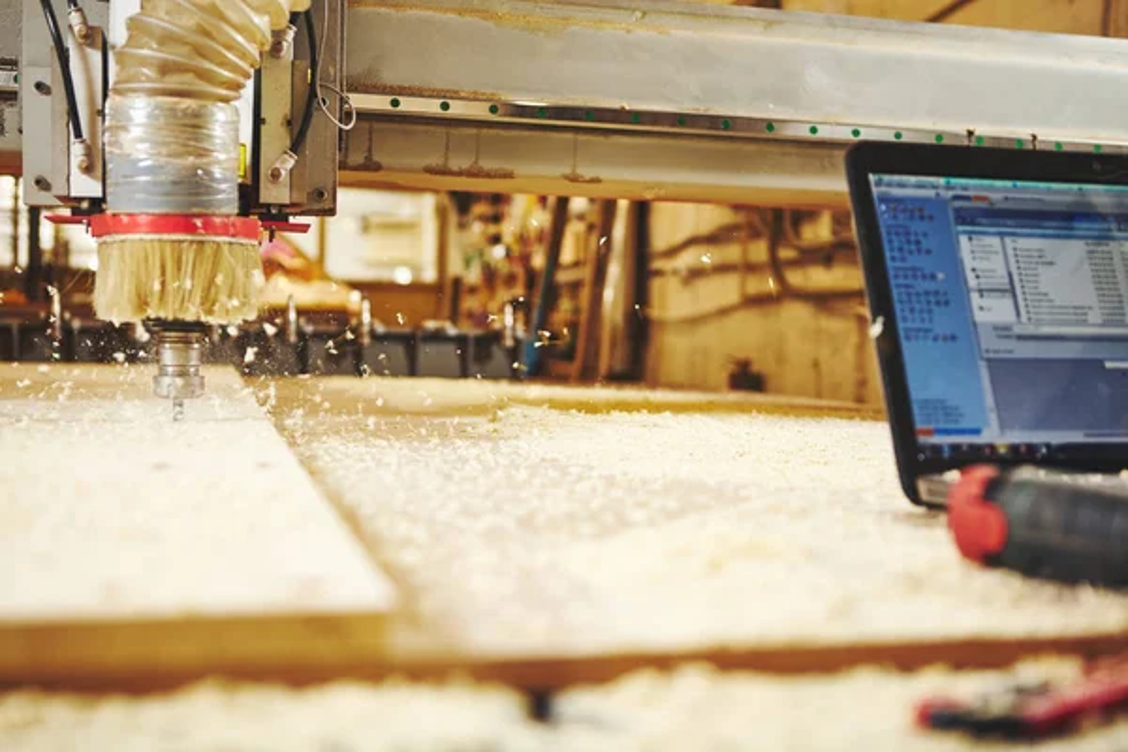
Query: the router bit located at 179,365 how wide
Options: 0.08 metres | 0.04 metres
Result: 0.04 metres
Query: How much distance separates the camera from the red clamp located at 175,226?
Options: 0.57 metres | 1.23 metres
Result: 1.23 metres
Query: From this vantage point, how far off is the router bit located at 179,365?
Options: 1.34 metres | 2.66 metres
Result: 1.34 metres
